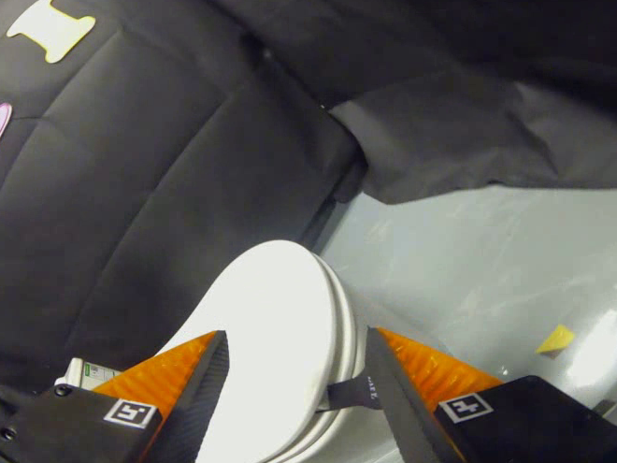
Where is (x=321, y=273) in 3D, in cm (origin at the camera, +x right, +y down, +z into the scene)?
(1.2, 4.5, 28.5)

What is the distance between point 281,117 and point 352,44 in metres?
0.275

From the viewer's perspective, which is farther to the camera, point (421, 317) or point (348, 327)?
point (421, 317)

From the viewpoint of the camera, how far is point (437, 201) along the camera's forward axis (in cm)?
72.2

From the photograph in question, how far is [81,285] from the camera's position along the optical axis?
606mm

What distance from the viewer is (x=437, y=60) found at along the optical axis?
0.498 meters

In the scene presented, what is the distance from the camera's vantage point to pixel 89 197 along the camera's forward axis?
1.832ft

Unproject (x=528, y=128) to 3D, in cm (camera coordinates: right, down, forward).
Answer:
(46.9, -23.9, 49.0)

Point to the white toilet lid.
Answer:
[275, 354]

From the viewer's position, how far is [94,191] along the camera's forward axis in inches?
22.06

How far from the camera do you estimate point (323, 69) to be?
2.208 feet

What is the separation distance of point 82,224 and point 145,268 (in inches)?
7.85

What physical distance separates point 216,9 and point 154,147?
17.32 inches

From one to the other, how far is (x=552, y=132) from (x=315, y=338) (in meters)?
0.628

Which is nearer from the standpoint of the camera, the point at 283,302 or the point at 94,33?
the point at 283,302

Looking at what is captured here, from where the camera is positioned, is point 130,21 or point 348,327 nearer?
point 348,327

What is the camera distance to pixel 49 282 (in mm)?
562

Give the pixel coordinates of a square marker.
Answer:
[131,413]

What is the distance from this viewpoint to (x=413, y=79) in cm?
58.2
